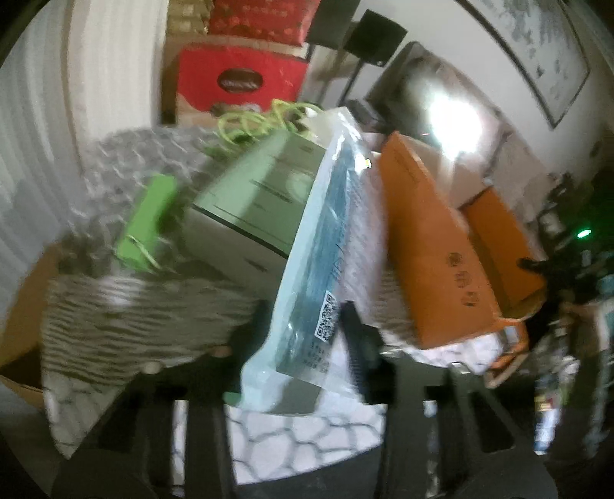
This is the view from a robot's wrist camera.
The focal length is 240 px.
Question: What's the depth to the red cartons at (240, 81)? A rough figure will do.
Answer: Approximately 47 cm.

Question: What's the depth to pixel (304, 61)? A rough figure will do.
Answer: Approximately 48 cm.

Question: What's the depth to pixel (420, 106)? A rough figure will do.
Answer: Approximately 80 cm.

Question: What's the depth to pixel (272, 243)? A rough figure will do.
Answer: Approximately 13 cm.

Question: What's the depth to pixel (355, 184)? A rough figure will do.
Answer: Approximately 16 cm.

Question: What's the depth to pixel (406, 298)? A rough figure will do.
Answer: Approximately 24 cm.

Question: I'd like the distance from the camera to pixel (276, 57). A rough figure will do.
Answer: Close to 44 cm.

